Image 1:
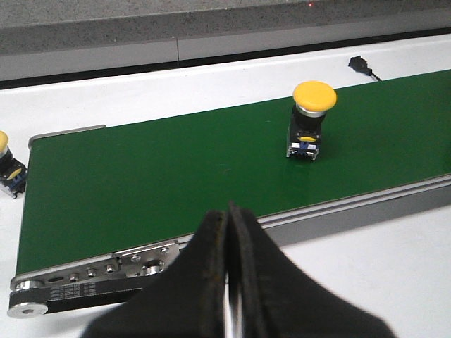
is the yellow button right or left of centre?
right
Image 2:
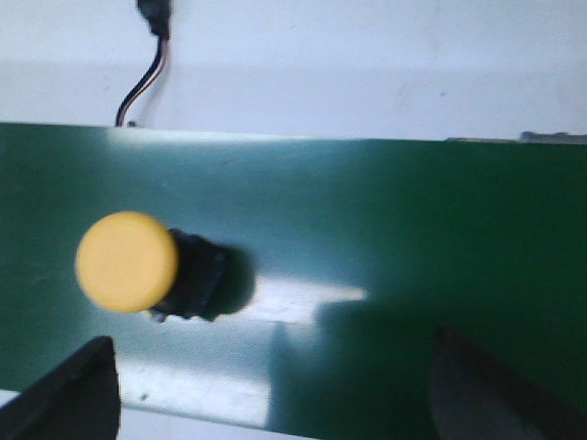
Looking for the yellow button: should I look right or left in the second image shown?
left
